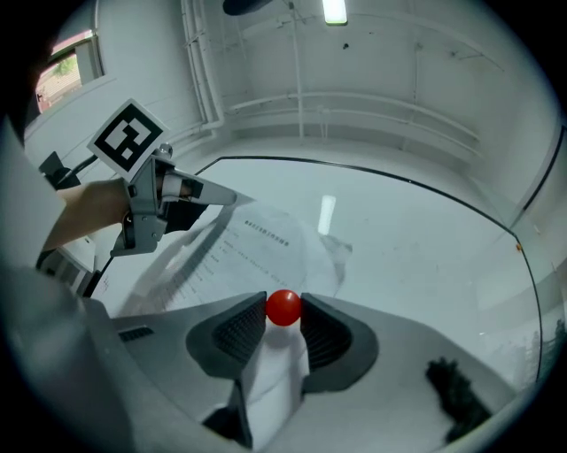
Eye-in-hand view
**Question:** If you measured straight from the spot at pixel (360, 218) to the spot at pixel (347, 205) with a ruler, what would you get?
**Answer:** 1.3 inches.

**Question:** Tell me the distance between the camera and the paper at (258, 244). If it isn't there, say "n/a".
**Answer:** 6.9 inches.

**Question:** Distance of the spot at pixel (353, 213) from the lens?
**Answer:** 7.9 inches.

